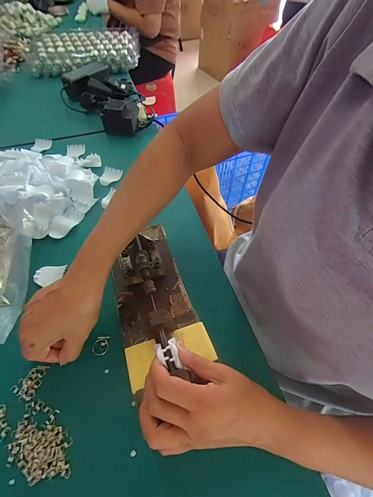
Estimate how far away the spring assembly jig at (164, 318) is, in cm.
33.9
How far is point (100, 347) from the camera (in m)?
0.317
